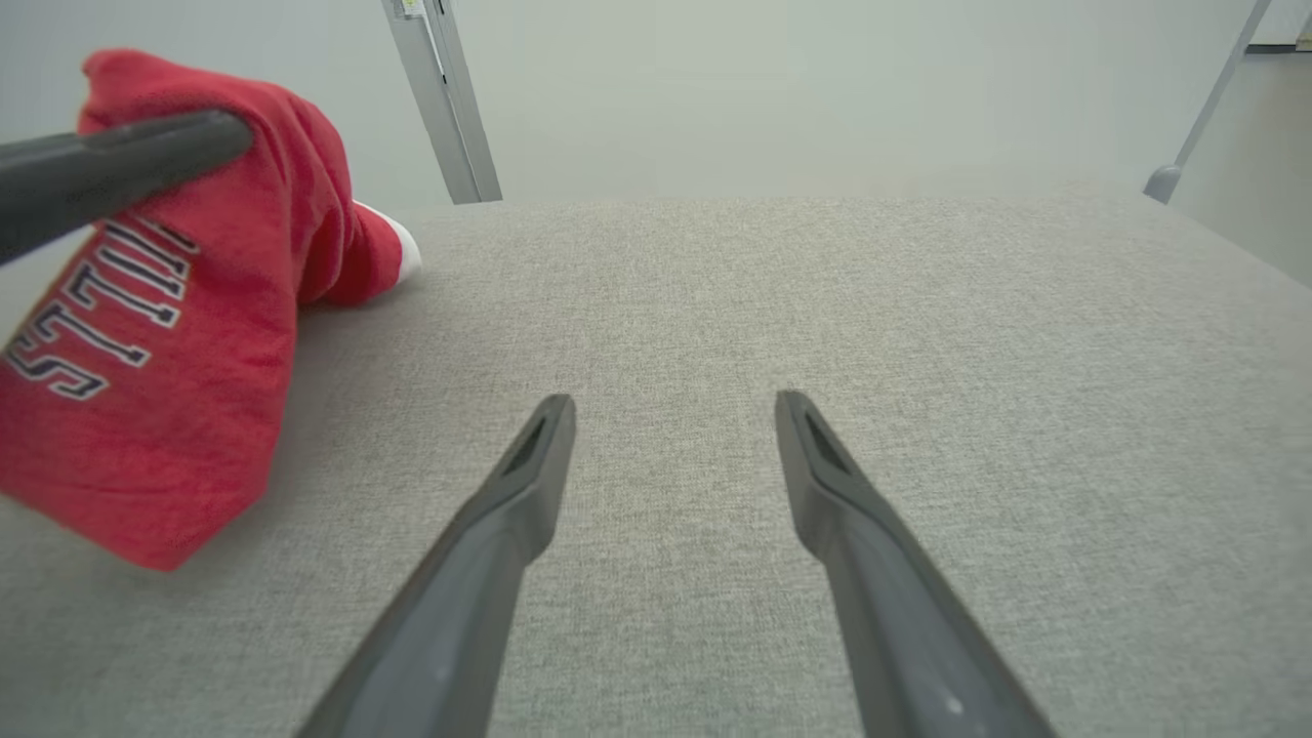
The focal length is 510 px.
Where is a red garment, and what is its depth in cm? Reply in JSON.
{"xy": [148, 367], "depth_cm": 13.2}
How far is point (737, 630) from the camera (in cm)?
14.6
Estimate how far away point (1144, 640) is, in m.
0.14
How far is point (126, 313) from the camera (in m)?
0.13
